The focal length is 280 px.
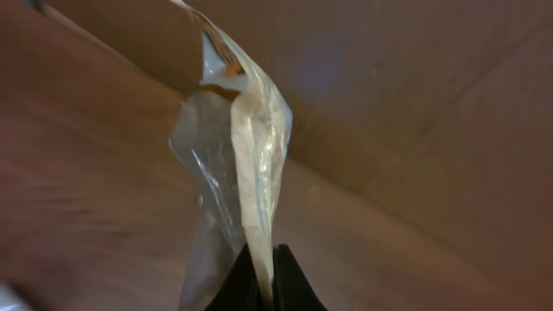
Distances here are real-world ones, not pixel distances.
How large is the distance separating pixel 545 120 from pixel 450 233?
23.5 cm

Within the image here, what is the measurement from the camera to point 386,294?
416 mm

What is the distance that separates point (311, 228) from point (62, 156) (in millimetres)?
382

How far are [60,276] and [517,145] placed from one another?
0.557 meters

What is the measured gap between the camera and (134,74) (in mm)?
518

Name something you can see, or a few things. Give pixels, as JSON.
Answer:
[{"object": "clear packet", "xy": [246, 148]}]

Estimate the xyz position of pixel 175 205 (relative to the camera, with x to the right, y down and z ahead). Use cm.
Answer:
(-14.2, 7.3, 40.4)

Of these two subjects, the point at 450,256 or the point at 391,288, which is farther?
the point at 450,256

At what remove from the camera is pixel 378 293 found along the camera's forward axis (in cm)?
41.3

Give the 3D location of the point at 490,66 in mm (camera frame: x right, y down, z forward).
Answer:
(226, -92, 290)

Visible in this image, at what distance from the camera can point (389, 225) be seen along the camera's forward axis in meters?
0.488

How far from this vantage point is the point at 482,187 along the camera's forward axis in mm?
386

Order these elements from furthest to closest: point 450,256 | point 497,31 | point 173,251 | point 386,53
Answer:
point 450,256, point 173,251, point 386,53, point 497,31

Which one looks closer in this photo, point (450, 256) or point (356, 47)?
point (356, 47)

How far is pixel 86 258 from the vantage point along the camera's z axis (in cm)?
33.6

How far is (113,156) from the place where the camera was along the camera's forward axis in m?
0.418

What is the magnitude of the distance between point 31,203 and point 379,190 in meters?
0.501

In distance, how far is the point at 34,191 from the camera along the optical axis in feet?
1.185
